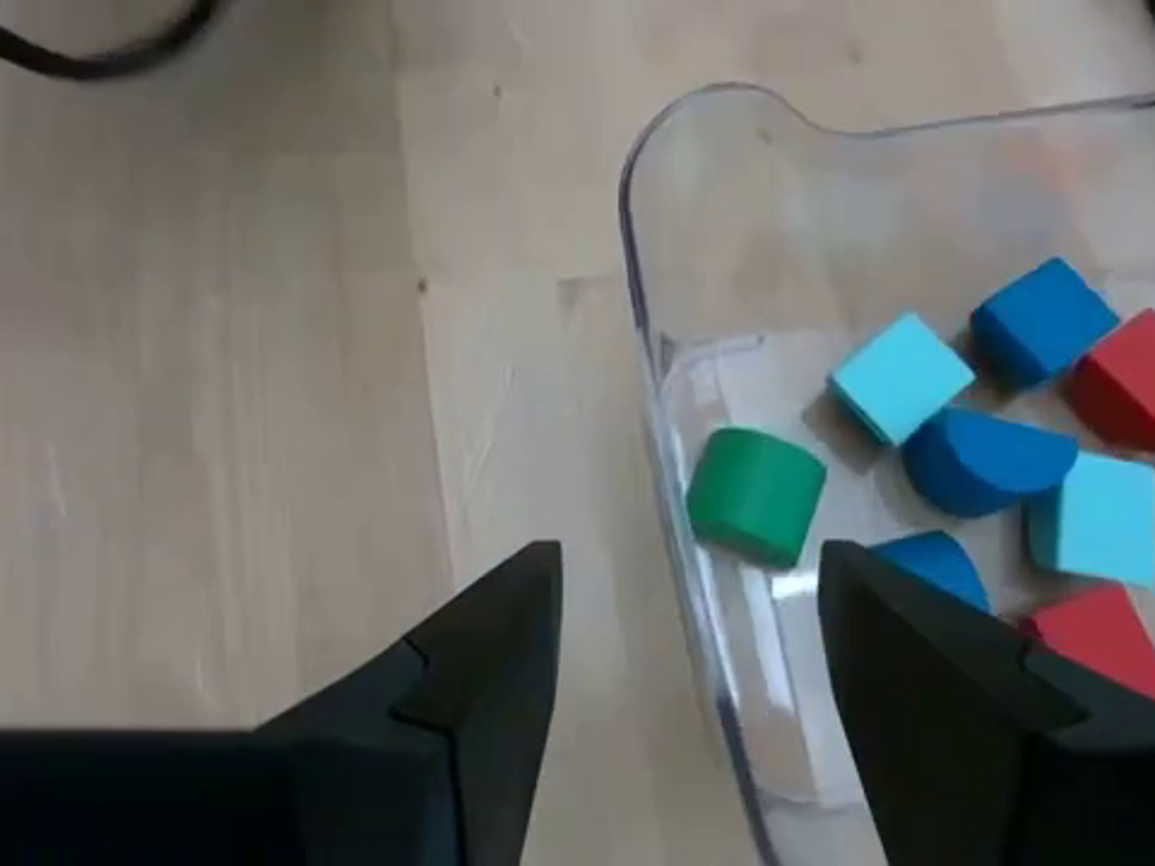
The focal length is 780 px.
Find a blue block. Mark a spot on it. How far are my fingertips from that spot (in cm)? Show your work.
Where the fingertips would meet: pixel (695, 573), depth: about 10.9 cm
Blue block: pixel (905, 374), depth: about 23.7 cm
Ahead = object depth - fingertip depth = 23.7 - 10.9 = 12.8 cm
Right of the fingertips: about 7.7 cm
Down from the fingertips: about -3.9 cm
Distance = sqrt(ahead^2 + right^2 + down^2) = sqrt(12.8^2 + 7.7^2 + (-3.9)^2) = 15.4 cm
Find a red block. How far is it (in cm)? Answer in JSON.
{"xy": [1151, 395], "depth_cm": 23.3}
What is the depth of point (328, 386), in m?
0.254
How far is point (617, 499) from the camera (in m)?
0.245
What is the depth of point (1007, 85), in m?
0.299
